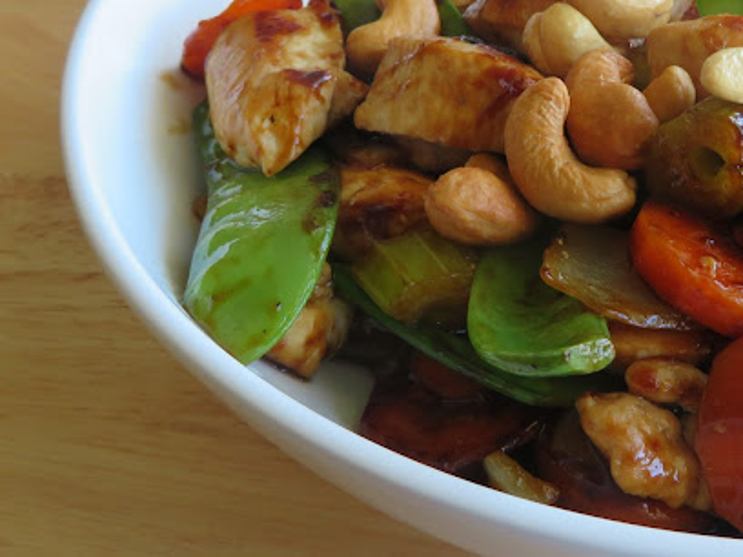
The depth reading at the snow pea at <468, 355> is 22.2 cm.
